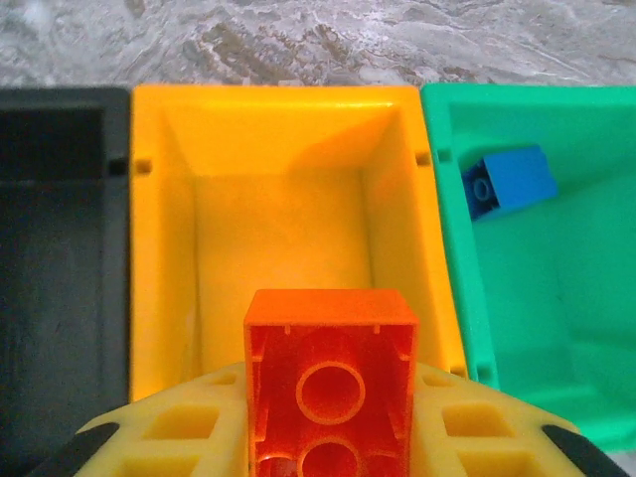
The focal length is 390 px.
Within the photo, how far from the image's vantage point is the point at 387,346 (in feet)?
0.23

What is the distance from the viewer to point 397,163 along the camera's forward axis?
0.575 ft

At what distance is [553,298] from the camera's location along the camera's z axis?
0.795 feet

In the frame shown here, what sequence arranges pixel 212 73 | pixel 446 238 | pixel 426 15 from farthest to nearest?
pixel 426 15
pixel 212 73
pixel 446 238

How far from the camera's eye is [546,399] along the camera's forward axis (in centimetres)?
22.0

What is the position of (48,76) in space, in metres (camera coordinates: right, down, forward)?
(-0.162, -0.096, 0.228)

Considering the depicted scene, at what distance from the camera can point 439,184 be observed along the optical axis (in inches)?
6.40

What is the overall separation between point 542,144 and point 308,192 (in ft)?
0.45

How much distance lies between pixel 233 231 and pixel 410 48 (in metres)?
0.17

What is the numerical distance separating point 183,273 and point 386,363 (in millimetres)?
129

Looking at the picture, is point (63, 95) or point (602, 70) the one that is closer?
point (63, 95)

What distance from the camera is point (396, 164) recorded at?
0.18m

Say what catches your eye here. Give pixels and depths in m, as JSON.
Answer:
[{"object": "orange-red lego", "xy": [330, 378], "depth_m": 0.072}]

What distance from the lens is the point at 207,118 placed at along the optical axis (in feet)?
0.53

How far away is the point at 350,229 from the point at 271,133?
7.7cm

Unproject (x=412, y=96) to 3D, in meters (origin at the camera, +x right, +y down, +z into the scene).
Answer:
(0.039, -0.062, 0.170)

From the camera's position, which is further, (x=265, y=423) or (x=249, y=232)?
(x=249, y=232)

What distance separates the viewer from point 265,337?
6.6cm
